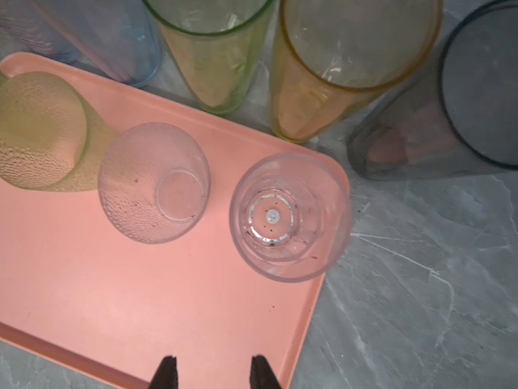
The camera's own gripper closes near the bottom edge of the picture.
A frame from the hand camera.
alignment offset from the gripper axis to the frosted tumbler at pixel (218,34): left 0.1 inches; up 4.1 inches
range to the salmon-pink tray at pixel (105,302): 11.2 inches
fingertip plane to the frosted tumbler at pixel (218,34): 4.2 inches
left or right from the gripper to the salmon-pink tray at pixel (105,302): left
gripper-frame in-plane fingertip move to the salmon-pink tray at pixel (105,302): left 4.8 inches; down 4.5 inches
